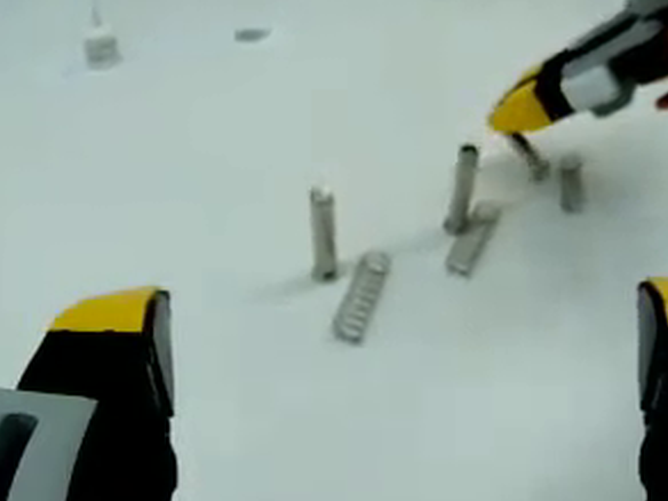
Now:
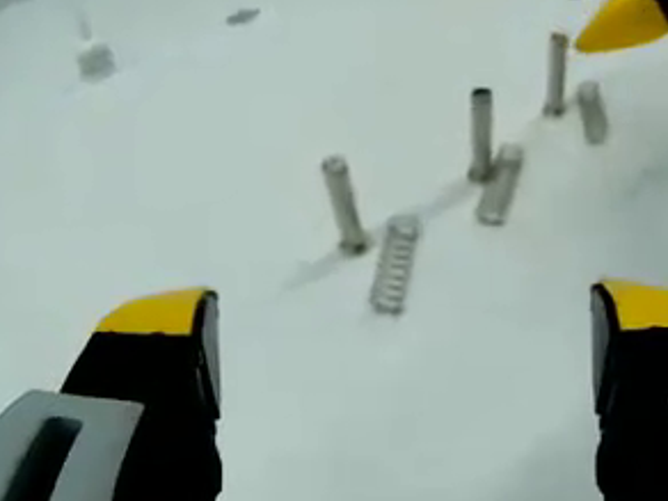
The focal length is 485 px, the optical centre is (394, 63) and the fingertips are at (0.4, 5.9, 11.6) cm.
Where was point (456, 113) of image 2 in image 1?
[443, 164]
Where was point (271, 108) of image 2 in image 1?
[265, 129]
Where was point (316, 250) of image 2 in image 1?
[288, 271]
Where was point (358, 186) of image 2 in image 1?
[338, 218]
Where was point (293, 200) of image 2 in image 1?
[274, 220]
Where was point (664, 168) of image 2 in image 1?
[632, 244]
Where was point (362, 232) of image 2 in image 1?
[335, 261]
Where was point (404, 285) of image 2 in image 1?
[368, 317]
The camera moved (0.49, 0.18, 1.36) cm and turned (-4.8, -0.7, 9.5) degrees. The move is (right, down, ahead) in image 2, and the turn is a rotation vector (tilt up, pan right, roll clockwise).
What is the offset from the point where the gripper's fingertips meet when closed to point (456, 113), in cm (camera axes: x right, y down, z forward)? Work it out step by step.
In image 1: (443, 164)
Lens distortion: small
With the camera's turn undone = (443, 164) rotated by (4.8, 0.7, -9.5) degrees = (461, 113)
Shift in x = 461 - 456 = 5 px, too small to triangulate
Depth by eye ~ 33.1 cm
Right of the camera = (x - centre x) * depth / focal length = (456 - 394) * 33.1 / 485 = 4.2 cm
Down from the camera = (y - centre y) * depth / focal length = (113 - 63) * 33.1 / 485 = 3.4 cm
From the fingertips = (right, down, depth) - fingertips = (4.2, 3.4, 33.1) - (0.4, 5.9, 11.6) = (3.8, -2.5, 21.5) cm
Between the fingers? no
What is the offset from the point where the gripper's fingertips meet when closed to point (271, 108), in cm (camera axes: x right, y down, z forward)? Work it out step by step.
In image 1: (265, 129)
Lens distortion: small
With the camera's turn undone = (265, 129) rotated by (4.8, 0.7, -9.5) degrees = (282, 108)
Shift in x = 282 - 271 = 11 px
Pixels from centre = 282 - 394 = -112 px
Depth = (focal length * move right - pixels from centre * move ahead) / shift = (485 * 0.49 - (-112) * 1.36) / 11 = (237.65 - (-152.32)) / 11 = 389.97 / 11 = 35.5 cm
Right of the camera ~ -9.2 cm
Down from the camera ~ 3.4 cm
From the fingertips = (right, down, depth) - fingertips = (-9.2, 3.4, 35.5) - (0.4, 5.9, 11.6) = (-9.6, -2.5, 23.9) cm
Between the fingers? no
